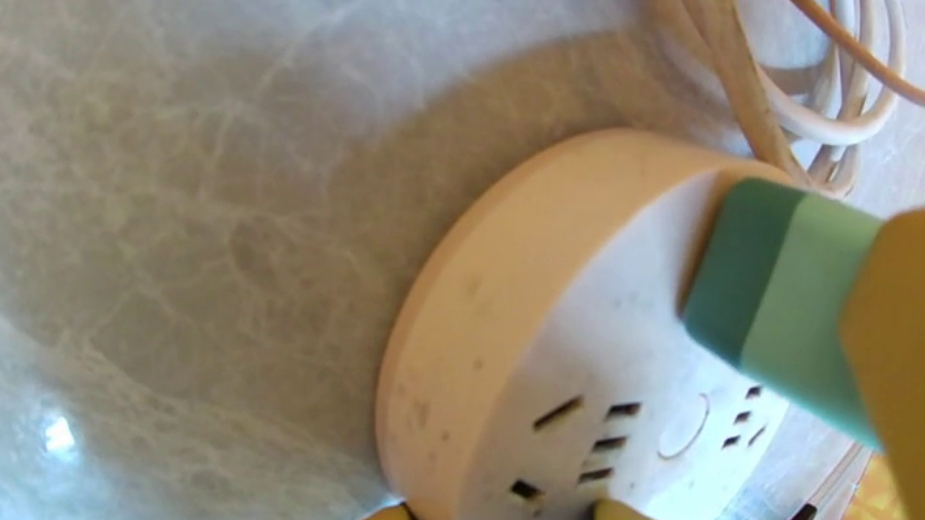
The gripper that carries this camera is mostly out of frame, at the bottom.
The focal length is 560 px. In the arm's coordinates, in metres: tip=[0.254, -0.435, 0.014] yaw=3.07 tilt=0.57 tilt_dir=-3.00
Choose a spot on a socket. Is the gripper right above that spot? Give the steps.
Socket: pixel (548, 387)
Where the gripper would land: (505, 517)
Error right in the picture ≈ -0.002 m
Error up in the picture ≈ 0.037 m
Picture right, in the arm's axes = (cos(yaw), sin(yaw)) = (cos(3.07), sin(3.07)) = (-0.997, 0.072)
Picture up, in the arm's axes = (-sin(yaw), cos(yaw)) = (-0.072, -0.997)
Move = error right × picture right + error up × picture up = -0.002 × (-0.997, 0.072) + 0.037 × (-0.072, -0.997) = (-0.001, -0.037) m
Goal = tip + move = (0.254, -0.435) + (-0.001, -0.037) = (0.253, -0.472) m
Length of the move = √((-0.001)² + (-0.037)²) = 0.037 m
Lined up (within 0.02 m)? 0.037 ≥ 0.02, so no
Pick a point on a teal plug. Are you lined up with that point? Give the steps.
Teal plug: pixel (788, 248)
Where the gripper would land: (505, 517)
Error right in the picture ≈ 0.026 m
Error up in the picture ≈ 0.054 m
Picture right, in the arm's axes = (cos(yaw), sin(yaw)) = (cos(3.07), sin(3.07)) = (-0.997, 0.072)
Picture up, in the arm's axes = (-sin(yaw), cos(yaw)) = (-0.072, -0.997)
Move = error right × picture right + error up × picture up = 0.026 × (-0.997, 0.072) + 0.054 × (-0.072, -0.997) = (-0.030, -0.052) m
Goal = tip + move = (0.254, -0.435) + (-0.030, -0.052) = (0.224, -0.487) m
Length of the move = √((-0.030)² + (-0.052)²) = 0.060 m
Lined up (within 0.02 m)? 0.060 ≥ 0.02, so no
